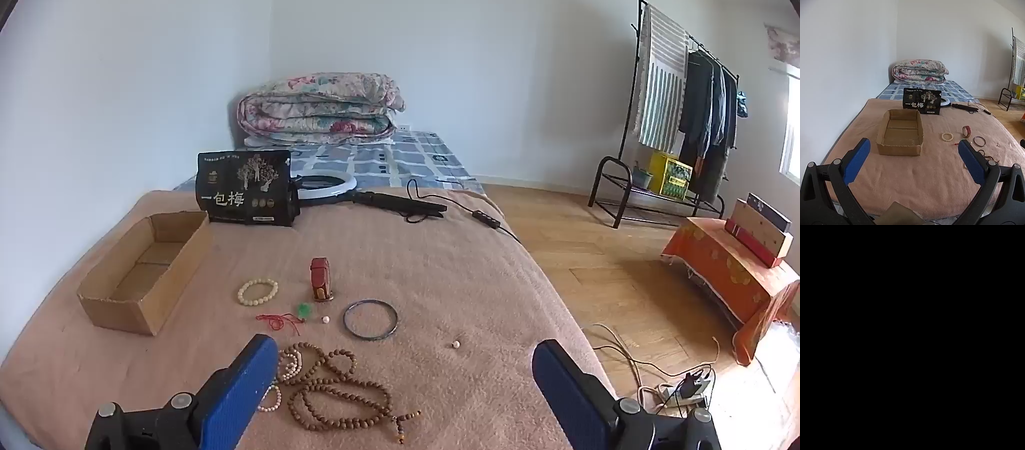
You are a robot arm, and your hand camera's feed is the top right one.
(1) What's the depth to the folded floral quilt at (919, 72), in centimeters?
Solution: 131.9 centimeters.
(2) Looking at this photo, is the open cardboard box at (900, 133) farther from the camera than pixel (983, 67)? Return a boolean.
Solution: False
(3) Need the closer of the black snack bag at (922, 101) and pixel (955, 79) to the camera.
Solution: The black snack bag at (922, 101).
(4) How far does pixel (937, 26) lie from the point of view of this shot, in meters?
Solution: 1.354 meters.
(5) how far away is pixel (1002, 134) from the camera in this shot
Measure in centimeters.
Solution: 45.7 centimeters.
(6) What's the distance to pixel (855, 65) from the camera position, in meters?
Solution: 0.541 meters.
